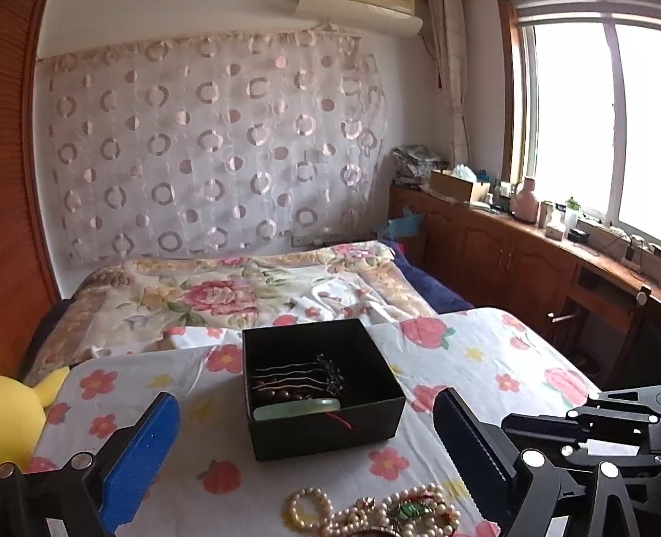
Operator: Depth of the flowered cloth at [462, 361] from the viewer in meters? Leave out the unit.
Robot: 0.36
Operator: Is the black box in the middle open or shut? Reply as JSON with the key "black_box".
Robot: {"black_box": "open"}
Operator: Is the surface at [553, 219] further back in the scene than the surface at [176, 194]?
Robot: no
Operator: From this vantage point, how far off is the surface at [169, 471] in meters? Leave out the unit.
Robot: 0.20
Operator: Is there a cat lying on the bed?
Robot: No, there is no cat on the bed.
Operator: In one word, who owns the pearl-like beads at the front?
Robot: Unknown
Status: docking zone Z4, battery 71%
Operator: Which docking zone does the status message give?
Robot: The docking zone given is Z4.
